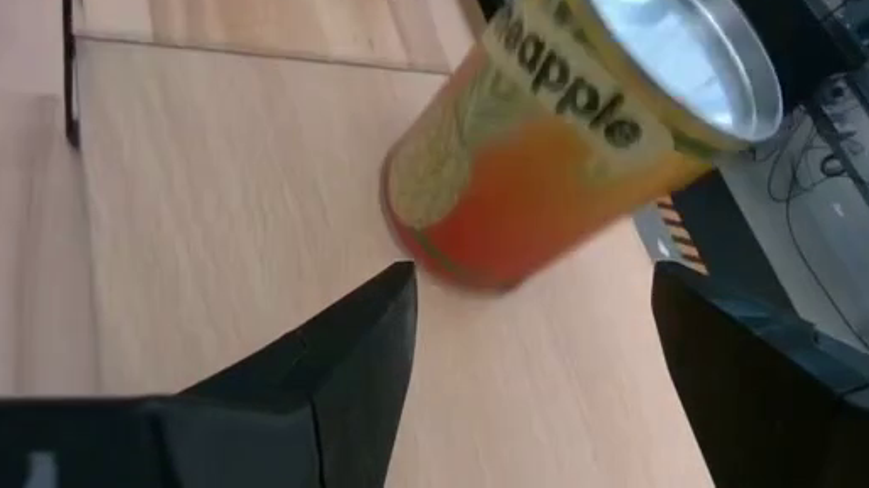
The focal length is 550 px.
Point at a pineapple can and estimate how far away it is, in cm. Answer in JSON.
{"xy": [563, 119], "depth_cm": 12.2}
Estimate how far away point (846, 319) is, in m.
2.09
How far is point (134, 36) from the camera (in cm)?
20.9
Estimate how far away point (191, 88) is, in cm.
16.1
